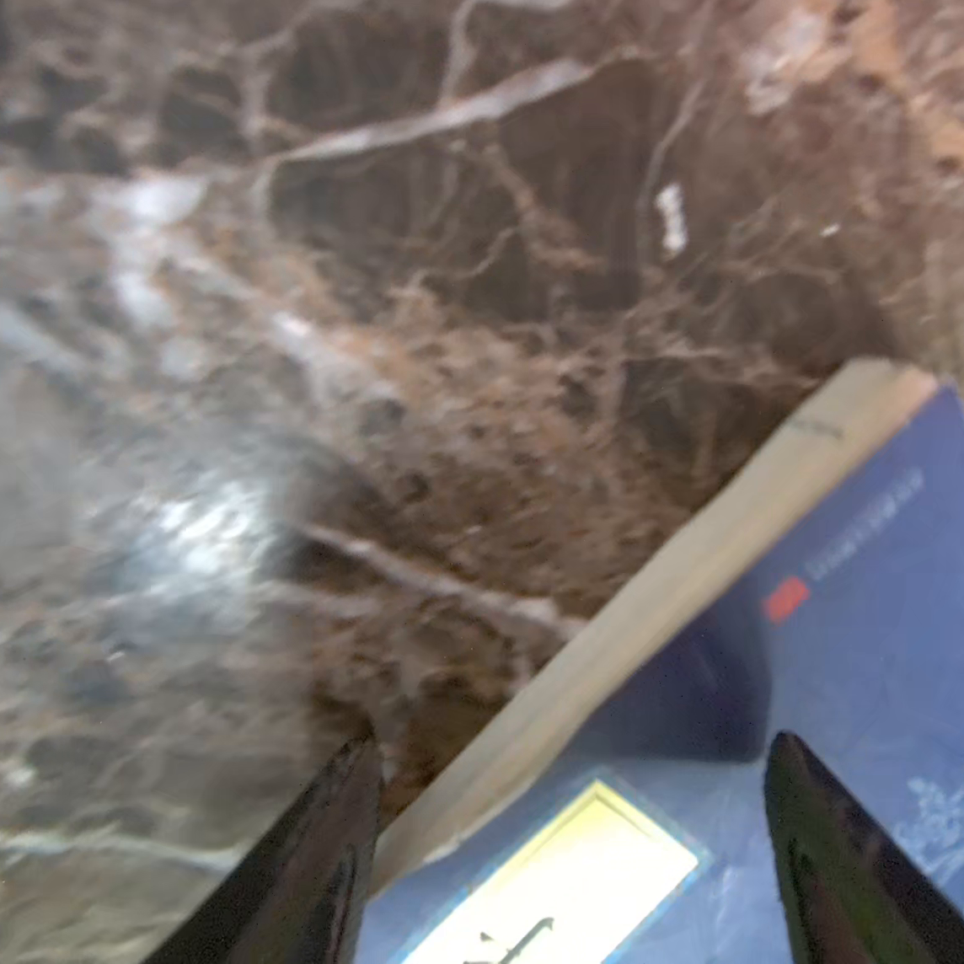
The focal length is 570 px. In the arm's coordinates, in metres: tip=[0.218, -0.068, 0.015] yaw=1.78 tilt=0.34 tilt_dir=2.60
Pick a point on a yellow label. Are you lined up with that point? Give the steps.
Yellow label: at (585, 881)
Where the gripper would land: (563, 770)
Offset right in the picture ≈ 0.004 m
Offset up in the picture ≈ -0.021 m
Picture right, in the arm's axes = (cos(yaw), sin(yaw)) = (cos(1.78), sin(1.78)) = (-0.208, 0.978)
Picture up, in the arm's axes = (-sin(yaw), cos(yaw)) = (-0.978, -0.208)
Move = offset right × picture right + offset up × picture up = 0.004 × (-0.208, 0.978) + (-0.021) × (-0.978, -0.208) = (0.020, 0.008) m
Target = tip + move = (0.218, -0.068) + (0.020, 0.008) = (0.238, -0.060) m
Length of the move = √(0.020² + 0.008²) = 0.022 m
Lined up (within 0.02 m)? 0.022 ≥ 0.02, so no
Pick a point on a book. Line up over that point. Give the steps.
Book: at (843, 614)
Where the gripper would land: (563, 770)
Offset right in the picture ≈ 0.047 m
Offset up in the picture ≈ 0.023 m
Picture right, in the arm's axes = (cos(yaw), sin(yaw)) = (cos(1.78), sin(1.78)) = (-0.208, 0.978)
Picture up, in the arm's axes = (-sin(yaw), cos(yaw)) = (-0.978, -0.208)
Move = offset right × picture right + offset up × picture up = 0.047 × (-0.208, 0.978) + 0.023 × (-0.978, -0.208) = (-0.032, 0.041) m
Target = tip + move = (0.218, -0.068) + (-0.032, 0.041) = (0.186, -0.027) m
Length of the move = √((-0.032)² + 0.041²) = 0.052 m
Lined up already (within 0.02 m)? 0.052 ≥ 0.02, so no
